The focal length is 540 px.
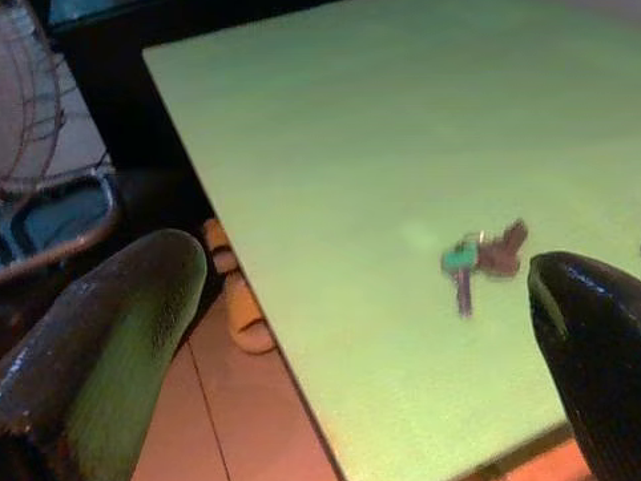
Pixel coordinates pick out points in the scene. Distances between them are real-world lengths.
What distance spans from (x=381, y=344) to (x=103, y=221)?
0.59 metres

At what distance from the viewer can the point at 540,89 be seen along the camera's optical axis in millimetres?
434

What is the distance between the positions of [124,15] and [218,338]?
21.65 inches

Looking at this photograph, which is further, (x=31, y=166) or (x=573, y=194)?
(x=31, y=166)

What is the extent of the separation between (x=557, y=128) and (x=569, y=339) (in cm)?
34.0

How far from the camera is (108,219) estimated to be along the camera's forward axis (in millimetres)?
743

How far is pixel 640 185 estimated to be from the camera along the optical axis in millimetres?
322

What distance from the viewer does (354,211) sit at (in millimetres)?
337

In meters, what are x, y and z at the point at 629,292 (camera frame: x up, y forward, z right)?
(-0.008, 0.080, 0.046)

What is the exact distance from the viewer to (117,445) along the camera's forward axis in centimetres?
7.2

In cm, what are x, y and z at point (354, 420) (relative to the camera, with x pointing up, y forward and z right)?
(-7.5, 22.7, 1.4)

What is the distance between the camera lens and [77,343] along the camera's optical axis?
0.07 meters

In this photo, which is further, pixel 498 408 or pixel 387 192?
pixel 387 192

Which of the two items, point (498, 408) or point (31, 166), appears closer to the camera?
point (498, 408)

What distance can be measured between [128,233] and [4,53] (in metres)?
0.28

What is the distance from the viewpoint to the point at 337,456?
8.46 inches

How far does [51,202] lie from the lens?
817 mm

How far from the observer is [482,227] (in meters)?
0.31

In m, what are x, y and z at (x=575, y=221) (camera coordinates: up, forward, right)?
(0.011, 0.304, 0.144)

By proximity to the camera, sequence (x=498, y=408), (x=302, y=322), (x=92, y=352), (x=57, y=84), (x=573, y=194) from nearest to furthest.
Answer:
(x=92, y=352) < (x=498, y=408) < (x=302, y=322) < (x=573, y=194) < (x=57, y=84)

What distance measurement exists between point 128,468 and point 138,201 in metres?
0.77

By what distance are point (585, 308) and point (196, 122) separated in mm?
418

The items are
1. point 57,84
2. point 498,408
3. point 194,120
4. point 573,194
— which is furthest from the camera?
point 57,84
